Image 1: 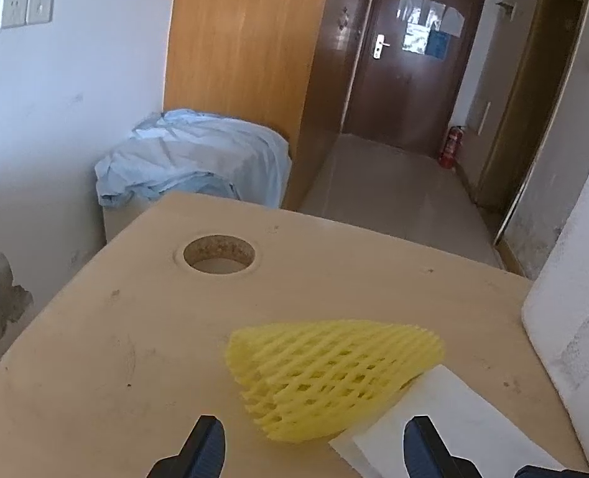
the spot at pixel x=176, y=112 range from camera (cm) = 146
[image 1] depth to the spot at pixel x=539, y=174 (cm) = 180
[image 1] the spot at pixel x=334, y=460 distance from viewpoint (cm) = 16
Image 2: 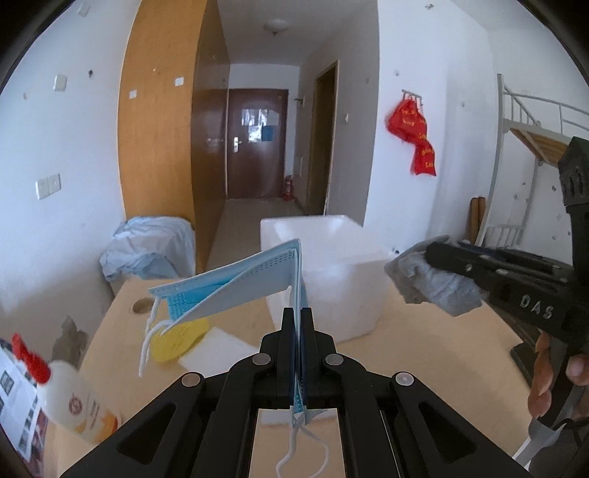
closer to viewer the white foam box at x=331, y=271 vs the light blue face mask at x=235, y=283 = light blue face mask
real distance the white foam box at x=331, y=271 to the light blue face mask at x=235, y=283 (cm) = 17
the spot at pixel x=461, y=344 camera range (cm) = 34
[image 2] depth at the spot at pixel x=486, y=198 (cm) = 179
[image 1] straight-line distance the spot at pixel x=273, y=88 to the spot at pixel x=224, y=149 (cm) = 36
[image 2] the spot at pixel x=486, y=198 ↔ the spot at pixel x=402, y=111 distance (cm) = 154
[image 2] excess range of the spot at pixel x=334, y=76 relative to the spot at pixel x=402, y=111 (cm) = 68
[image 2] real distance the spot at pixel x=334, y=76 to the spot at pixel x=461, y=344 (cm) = 268
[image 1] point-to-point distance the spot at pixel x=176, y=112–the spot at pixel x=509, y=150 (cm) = 228
